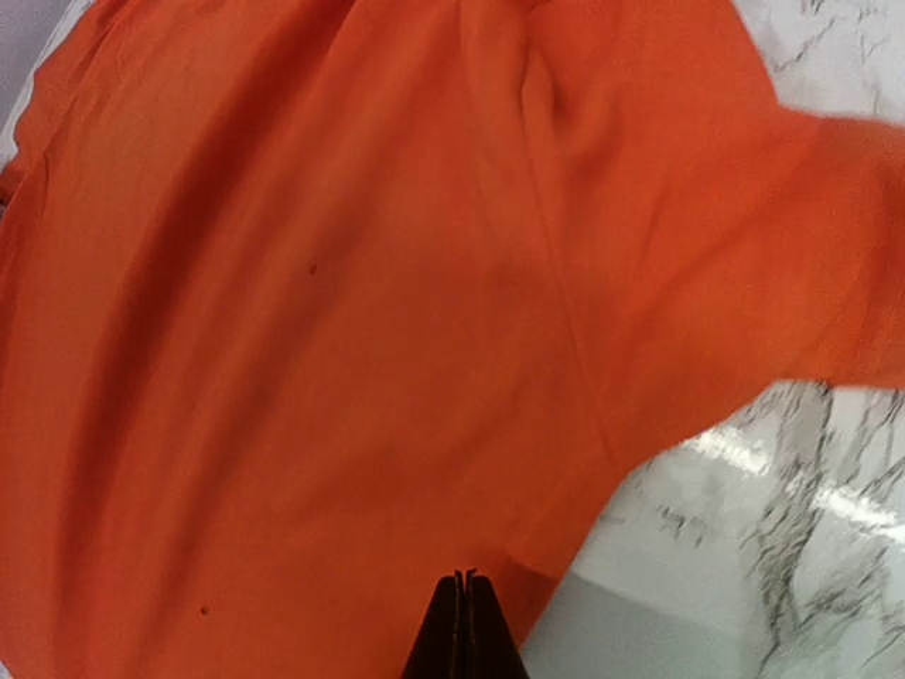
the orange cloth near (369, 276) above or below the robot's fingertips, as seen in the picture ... above
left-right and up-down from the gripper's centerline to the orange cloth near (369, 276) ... left by 26 mm and up by 52 mm
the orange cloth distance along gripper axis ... 62 mm
